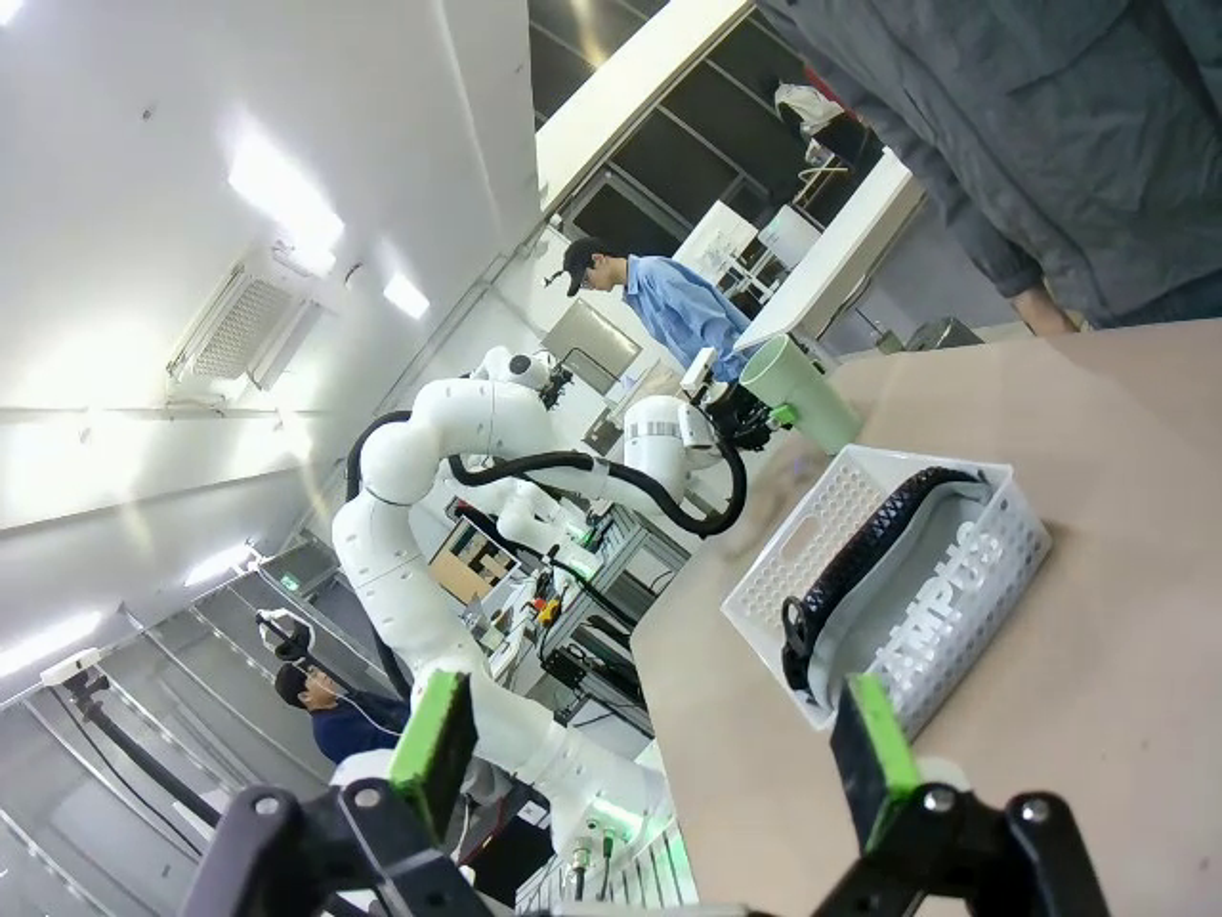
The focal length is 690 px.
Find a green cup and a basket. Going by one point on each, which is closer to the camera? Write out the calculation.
Green cup: pixel (783, 377), depth ≈ 84.6 cm
Basket: pixel (951, 610), depth ≈ 41.3 cm
Compare the depths: 41.3 < 84.6
Answer: basket
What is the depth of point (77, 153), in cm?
126.9
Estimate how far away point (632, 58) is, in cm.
496.8
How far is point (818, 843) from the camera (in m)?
0.424
